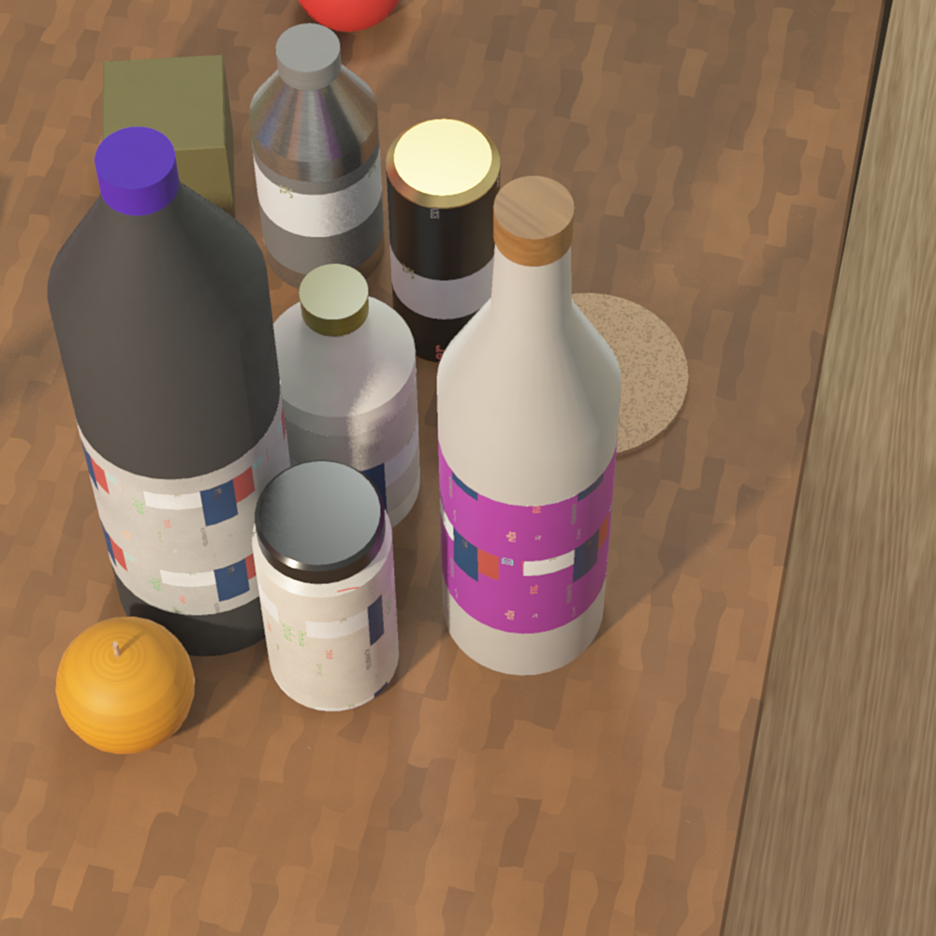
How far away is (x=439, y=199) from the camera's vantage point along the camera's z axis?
3.831ft

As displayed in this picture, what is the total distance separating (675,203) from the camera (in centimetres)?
133.4

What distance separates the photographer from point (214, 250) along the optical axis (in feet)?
3.241

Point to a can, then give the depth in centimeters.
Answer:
[441, 228], 118.2 centimeters

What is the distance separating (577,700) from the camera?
117.8cm

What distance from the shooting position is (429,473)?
1.245 m

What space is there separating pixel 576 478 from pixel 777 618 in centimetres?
19.4

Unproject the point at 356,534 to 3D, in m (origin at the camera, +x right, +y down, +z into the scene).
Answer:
(-0.047, 0.028, 1.073)

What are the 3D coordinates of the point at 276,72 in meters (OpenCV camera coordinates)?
(-0.091, -0.188, 1.215)

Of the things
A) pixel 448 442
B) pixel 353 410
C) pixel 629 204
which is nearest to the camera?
pixel 448 442

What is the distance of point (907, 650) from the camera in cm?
222.6

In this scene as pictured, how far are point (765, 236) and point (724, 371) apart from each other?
0.290 feet

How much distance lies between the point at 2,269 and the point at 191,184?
108 millimetres

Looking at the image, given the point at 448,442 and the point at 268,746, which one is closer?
the point at 448,442

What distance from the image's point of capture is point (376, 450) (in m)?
1.165

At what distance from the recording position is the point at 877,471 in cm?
232.5

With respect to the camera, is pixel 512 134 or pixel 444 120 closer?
pixel 444 120

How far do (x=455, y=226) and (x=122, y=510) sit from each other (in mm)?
211
